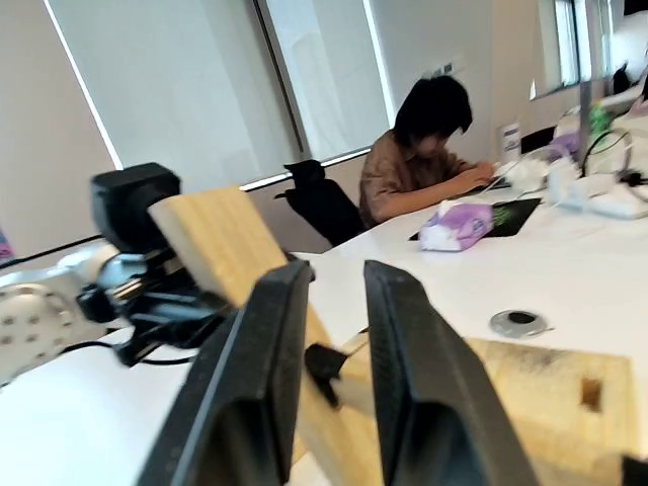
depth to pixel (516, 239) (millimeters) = 536
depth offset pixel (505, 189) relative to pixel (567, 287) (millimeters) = 471
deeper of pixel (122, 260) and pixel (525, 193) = pixel (525, 193)
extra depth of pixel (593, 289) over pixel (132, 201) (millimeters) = 150
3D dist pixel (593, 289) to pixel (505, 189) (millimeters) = 568
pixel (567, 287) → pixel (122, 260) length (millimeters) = 454
